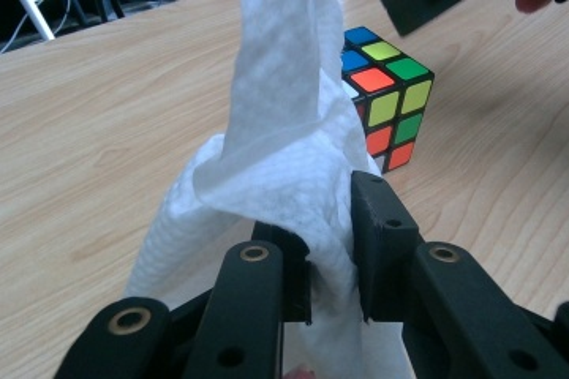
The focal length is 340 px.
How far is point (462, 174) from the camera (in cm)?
18.7
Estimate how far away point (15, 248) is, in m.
0.163
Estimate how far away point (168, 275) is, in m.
0.097
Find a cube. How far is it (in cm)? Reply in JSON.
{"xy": [386, 79], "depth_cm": 14.8}
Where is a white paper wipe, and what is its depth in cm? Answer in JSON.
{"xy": [267, 172], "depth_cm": 8.7}
